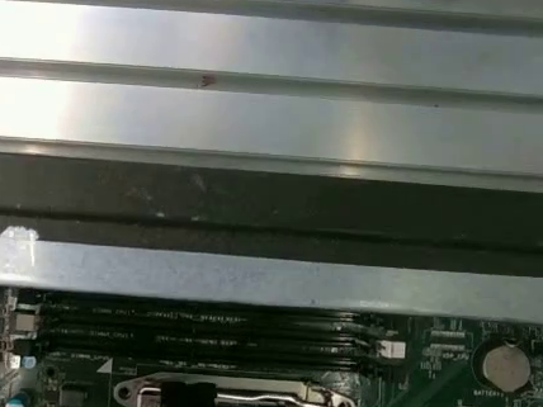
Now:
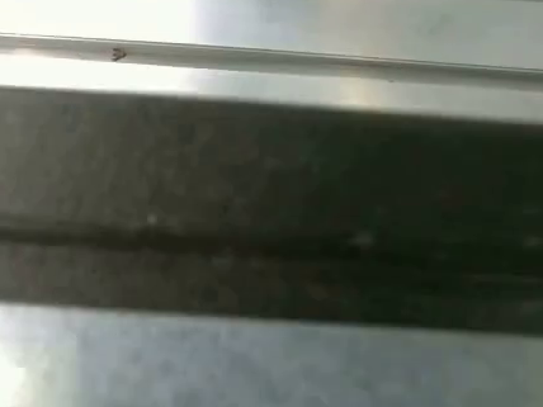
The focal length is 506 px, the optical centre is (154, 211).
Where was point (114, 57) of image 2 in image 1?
[203, 84]
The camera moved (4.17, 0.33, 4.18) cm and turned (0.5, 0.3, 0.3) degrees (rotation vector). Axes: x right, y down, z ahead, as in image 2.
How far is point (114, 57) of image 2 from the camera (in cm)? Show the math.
In image 1: (203, 84)
Lens distortion: small
Corrected for the turn = (203, 84) rotated by (-0.5, -0.3, -0.3) degrees = (200, 88)
Shift in x = 200 - 114 = 86 px
Pixels from centre = 200 - 154 = 46 px
Depth = (focal length * move right - pixels from centre * move ahead) / shift = (506 * 4.17 - 46 * 4.18) / 86 = (2110.02 - 192.28) / 86 = 1917.74 / 86 = 22.3 cm
